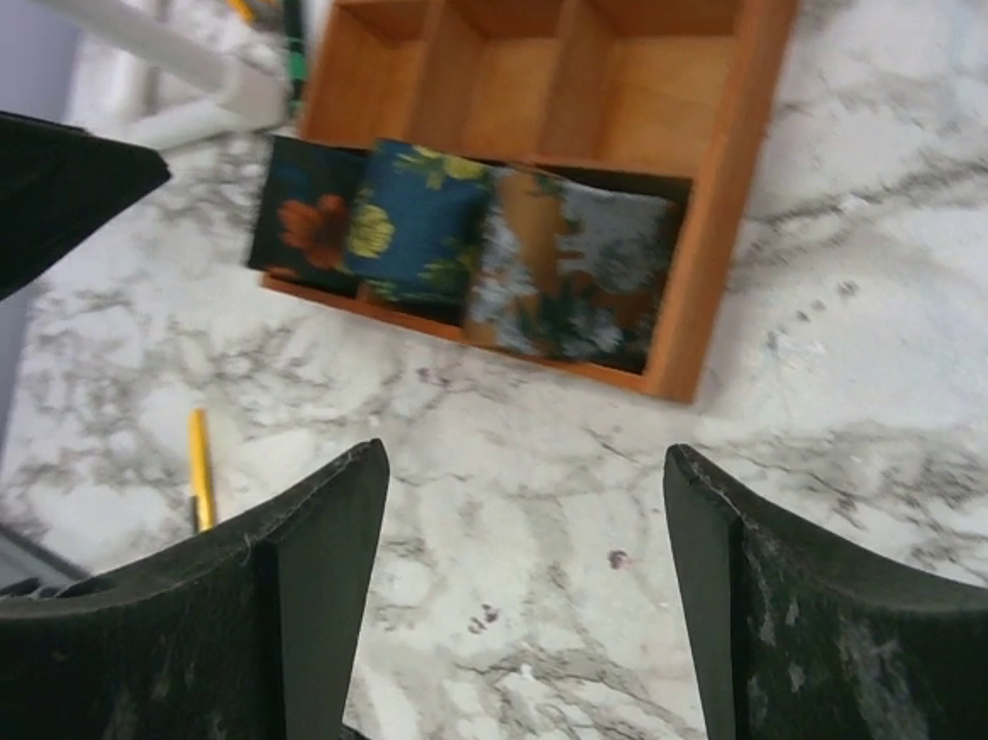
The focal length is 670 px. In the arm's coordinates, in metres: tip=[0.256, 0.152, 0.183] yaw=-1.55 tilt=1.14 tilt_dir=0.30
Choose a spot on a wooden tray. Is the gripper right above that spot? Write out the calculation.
Wooden tray: at (627, 71)
Where the gripper would land: (731, 476)
Offset right in the picture ≈ -0.035 m
Offset up in the picture ≈ 0.202 m
Picture right, in the arm's axes = (cos(yaw), sin(yaw)) = (cos(-1.55), sin(-1.55)) = (0.021, -1.000)
Picture up, in the arm's axes = (-sin(yaw), cos(yaw)) = (1.000, 0.021)
Move = offset right × picture right + offset up × picture up = -0.035 × (0.021, -1.000) + 0.202 × (1.000, 0.021) = (0.201, 0.039) m
Target = tip + move = (0.256, 0.152) + (0.201, 0.039) = (0.457, 0.191) m
Length of the move = √(0.201² + 0.039²) = 0.205 m
Lined up (within 0.02 m)? 0.205 ≥ 0.02, so no
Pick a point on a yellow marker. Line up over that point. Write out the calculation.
Yellow marker: at (197, 422)
Where the gripper would land: (731, 476)
Offset right in the picture ≈ -0.383 m
Offset up in the picture ≈ 0.050 m
Picture right, in the arm's axes = (cos(yaw), sin(yaw)) = (cos(-1.55), sin(-1.55)) = (0.021, -1.000)
Picture up, in the arm's axes = (-sin(yaw), cos(yaw)) = (1.000, 0.021)
Move = offset right × picture right + offset up × picture up = -0.383 × (0.021, -1.000) + 0.050 × (1.000, 0.021) = (0.042, 0.384) m
Target = tip + move = (0.256, 0.152) + (0.042, 0.384) = (0.298, 0.536) m
Length of the move = √(0.042² + 0.384²) = 0.386 m
Lined up to begin with (within 0.02 m)? 0.386 ≥ 0.02, so no
